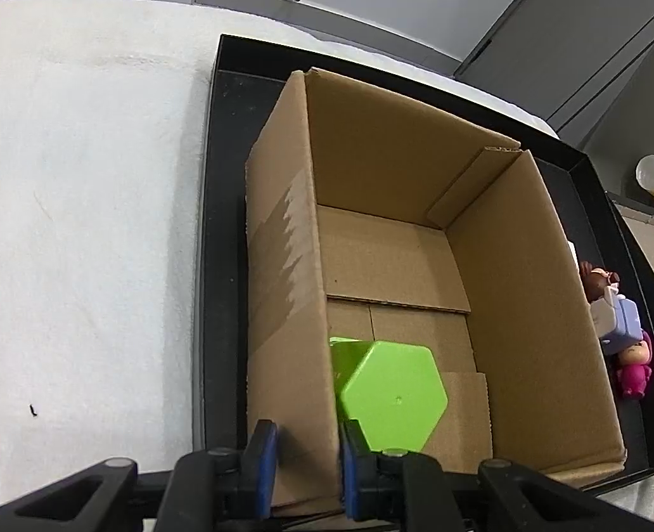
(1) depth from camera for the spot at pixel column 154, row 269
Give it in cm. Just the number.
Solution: 24.6
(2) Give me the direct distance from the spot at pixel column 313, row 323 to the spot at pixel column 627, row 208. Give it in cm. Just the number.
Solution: 65.2
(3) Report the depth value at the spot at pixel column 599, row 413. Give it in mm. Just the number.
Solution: 198
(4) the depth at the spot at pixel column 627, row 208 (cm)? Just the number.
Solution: 60.8
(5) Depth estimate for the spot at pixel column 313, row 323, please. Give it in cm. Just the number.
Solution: 15.9
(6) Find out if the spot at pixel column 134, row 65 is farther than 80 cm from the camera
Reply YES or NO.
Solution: NO
